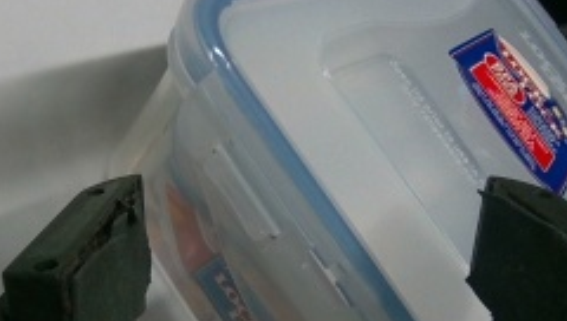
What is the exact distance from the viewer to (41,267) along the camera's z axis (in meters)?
0.07

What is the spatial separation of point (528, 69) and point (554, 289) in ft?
0.40

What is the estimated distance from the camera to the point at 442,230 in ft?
0.32

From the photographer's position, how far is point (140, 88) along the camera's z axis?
0.17 metres

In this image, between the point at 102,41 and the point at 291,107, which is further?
the point at 102,41

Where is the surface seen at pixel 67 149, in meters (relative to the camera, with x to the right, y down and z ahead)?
(-0.062, -0.003, 0.144)

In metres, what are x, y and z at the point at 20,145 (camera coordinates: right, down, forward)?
(-0.072, -0.004, 0.137)

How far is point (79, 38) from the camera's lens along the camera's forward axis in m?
0.17

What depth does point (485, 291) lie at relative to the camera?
0.301ft

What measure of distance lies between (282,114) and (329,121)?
0.040ft

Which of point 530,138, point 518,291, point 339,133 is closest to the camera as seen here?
point 518,291

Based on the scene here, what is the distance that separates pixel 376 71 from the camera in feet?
0.42

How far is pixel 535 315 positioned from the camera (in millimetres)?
81

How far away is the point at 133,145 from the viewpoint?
155 mm

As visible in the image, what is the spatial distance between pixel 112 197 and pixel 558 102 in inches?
6.29

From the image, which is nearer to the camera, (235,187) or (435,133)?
(235,187)

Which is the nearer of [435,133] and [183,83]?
[183,83]

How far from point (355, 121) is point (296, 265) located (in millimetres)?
36

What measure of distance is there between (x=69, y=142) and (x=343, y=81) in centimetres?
8.1

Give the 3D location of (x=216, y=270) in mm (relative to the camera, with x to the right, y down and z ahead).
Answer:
(-16, 26, 118)

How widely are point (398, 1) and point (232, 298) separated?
0.308ft

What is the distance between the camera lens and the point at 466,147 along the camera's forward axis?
0.14m

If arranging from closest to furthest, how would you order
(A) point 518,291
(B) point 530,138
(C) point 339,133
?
(A) point 518,291 → (C) point 339,133 → (B) point 530,138
